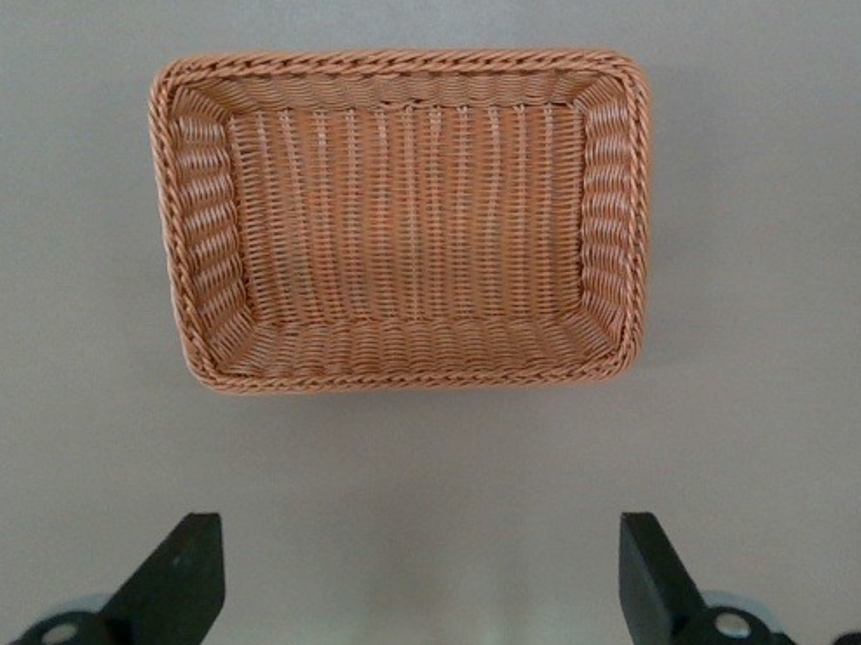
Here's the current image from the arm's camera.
Prompt: Please work out how wide the brown basket is.
(A) 0.515 meters (B) 0.110 meters (C) 0.051 meters (D) 0.238 meters
Response: D

Prompt: I'd like the real length of the brown basket, please.
(A) 0.166 meters (B) 0.696 meters (C) 0.081 meters (D) 0.340 meters
Response: D

Prompt: What is the distance between the camera and the brown basket?
(A) 0.451 meters (B) 0.292 meters (C) 0.698 meters (D) 0.189 meters
Response: A

